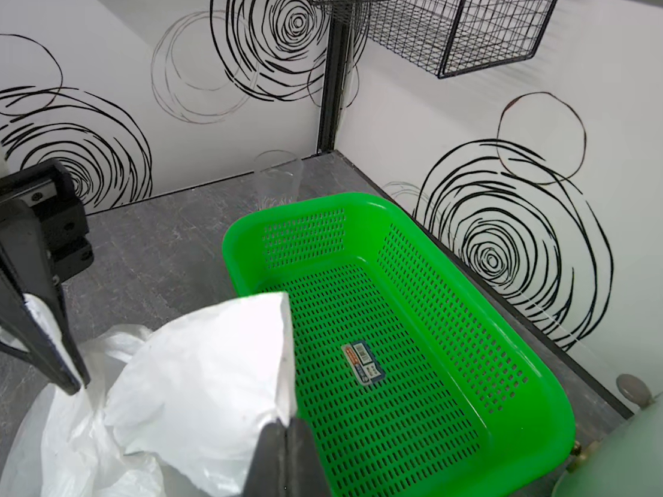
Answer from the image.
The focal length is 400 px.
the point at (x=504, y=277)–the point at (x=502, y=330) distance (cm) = 22.0
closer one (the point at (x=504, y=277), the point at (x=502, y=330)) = point at (x=502, y=330)
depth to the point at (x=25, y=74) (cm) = 52.7
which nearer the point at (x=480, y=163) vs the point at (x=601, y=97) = point at (x=601, y=97)
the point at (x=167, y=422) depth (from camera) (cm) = 13.3
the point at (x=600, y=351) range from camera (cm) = 58.2
